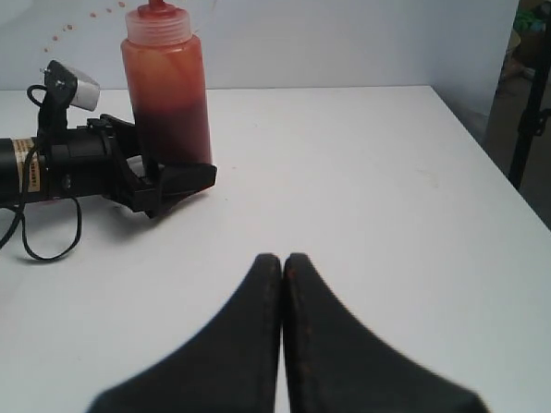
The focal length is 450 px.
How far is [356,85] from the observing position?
27.38 inches

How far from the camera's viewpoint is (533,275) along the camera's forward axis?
1.229 ft

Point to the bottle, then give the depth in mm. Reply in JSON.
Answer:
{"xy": [166, 91], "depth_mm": 423}

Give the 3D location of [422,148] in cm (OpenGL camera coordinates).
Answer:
(17.5, 7.0, -54.4)

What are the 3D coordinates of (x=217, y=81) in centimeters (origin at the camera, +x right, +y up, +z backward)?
(-8.8, 19.1, -68.9)

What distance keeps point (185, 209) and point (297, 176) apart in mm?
127

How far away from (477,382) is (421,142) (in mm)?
322

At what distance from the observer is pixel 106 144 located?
376 millimetres

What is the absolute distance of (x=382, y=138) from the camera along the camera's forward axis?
0.56 meters

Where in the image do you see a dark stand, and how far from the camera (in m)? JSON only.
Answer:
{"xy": [534, 101], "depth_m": 0.711}

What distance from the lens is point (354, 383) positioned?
6.1 cm

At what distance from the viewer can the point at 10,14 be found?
614 mm

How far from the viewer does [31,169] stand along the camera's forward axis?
13.89 inches

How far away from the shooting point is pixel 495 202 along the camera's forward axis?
0.46 metres

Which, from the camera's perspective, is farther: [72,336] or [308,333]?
[72,336]

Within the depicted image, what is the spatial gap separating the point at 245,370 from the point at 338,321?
2.4 centimetres

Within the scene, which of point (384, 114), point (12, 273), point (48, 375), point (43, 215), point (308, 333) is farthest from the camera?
point (384, 114)

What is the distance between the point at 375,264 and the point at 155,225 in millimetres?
202
